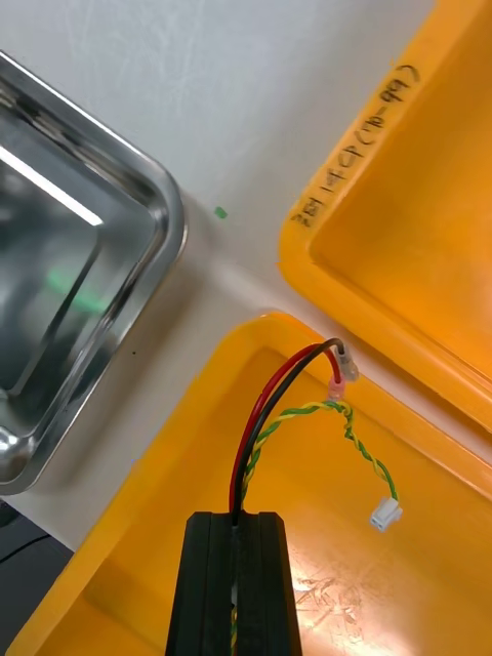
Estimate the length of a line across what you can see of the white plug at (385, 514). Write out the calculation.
Physical size ≈ 1.4 cm
Edge pixels: (378, 507), (393, 522)
Size in pixels = √((393 − 378)² + (522 − 507)²) = 21 px
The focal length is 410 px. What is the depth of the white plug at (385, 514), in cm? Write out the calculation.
Depth = focal length × physical size ÷ size in pixels = 410 × 1.4 ÷ 21 = 27.3 cm
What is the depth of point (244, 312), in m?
0.264
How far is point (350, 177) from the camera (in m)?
0.175
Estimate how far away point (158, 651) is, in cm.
32.6
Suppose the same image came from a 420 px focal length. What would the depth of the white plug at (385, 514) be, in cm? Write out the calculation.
Depth = focal length × physical size ÷ size in pixels = 420 × 1.4 ÷ 21 = 28.0 cm
